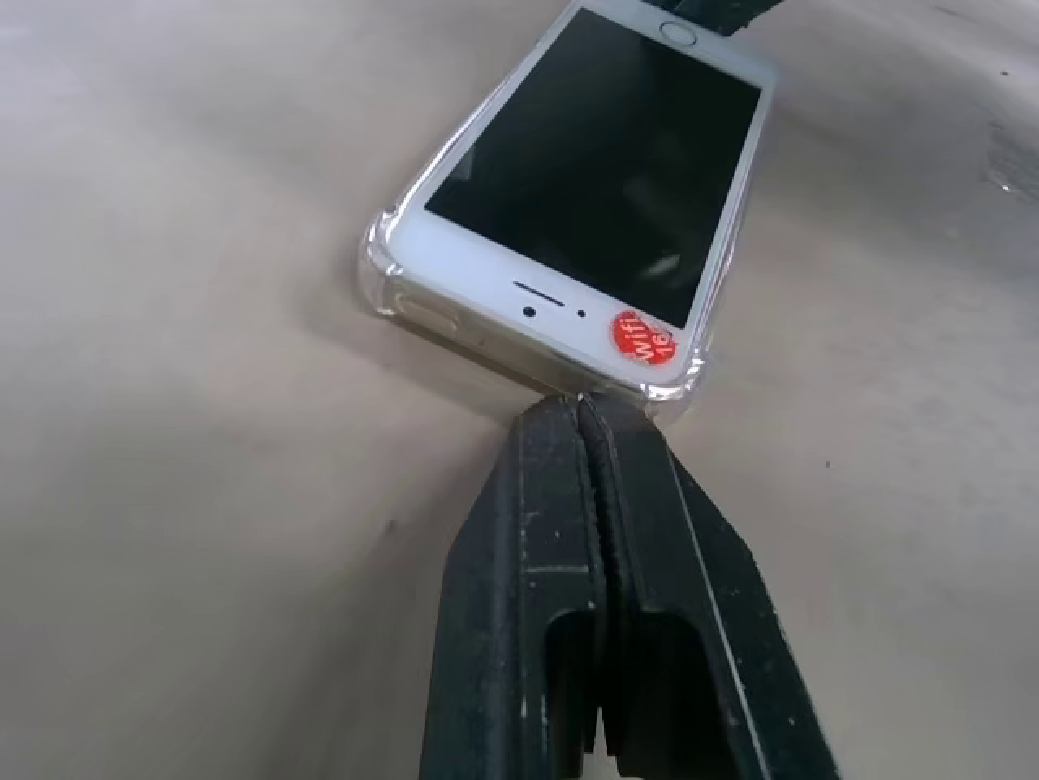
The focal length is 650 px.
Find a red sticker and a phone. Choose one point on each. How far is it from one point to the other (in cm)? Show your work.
Red sticker: at (643, 342), depth ≈ 10.6 cm
Phone: at (564, 234), depth ≈ 11.5 cm
Gap in the image plane ≈ 2.3 cm
Depth gap = 11.5 - 10.6 = 0.9 cm
Total distance = √(gap in the image plane² + depth gap²) = √(2.3² + 0.9²) = 2.5 cm
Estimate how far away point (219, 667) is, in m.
0.07
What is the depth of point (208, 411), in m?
0.09
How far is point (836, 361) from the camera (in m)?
0.13
